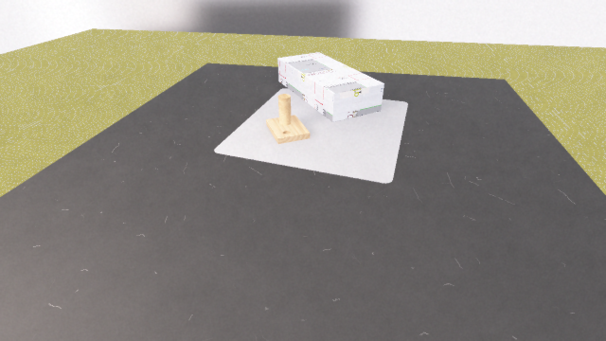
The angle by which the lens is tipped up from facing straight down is 56 degrees.
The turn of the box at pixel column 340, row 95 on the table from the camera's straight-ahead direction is 26 degrees.
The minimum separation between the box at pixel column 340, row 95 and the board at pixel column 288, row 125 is 2 inches.
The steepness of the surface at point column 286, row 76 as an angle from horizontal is 90 degrees.
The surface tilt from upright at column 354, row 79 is 90 degrees.
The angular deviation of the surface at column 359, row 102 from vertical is 0 degrees.
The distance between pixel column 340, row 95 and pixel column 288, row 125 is 4 inches.
